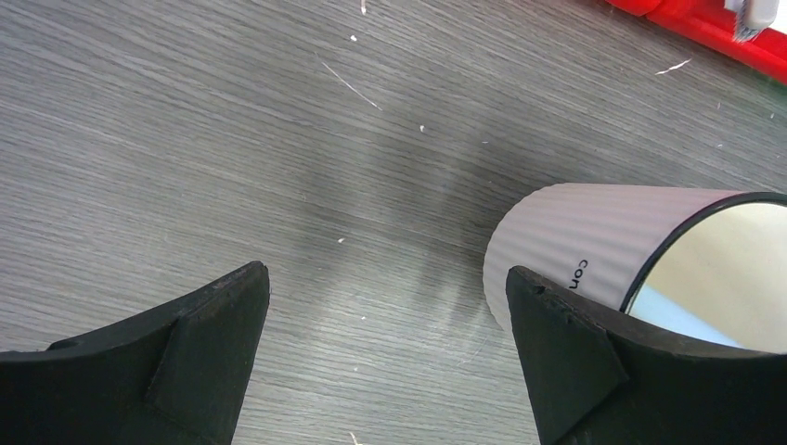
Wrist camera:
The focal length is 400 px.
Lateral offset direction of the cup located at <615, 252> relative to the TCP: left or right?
The side of the gripper that the cup located at <615, 252> is on is the right.
